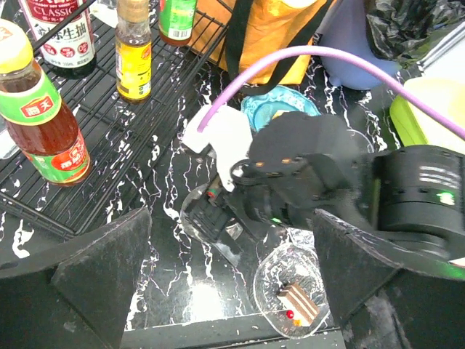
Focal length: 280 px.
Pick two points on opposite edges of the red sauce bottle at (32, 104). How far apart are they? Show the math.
True span ≈ 4.2 cm
Edges: (5, 121), (56, 90)
Apparent span = sqrt((56 - 5)^2 + (121 - 90)^2) = 60 px
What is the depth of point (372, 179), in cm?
22.8
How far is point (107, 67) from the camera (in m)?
0.563
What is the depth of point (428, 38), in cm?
53.5
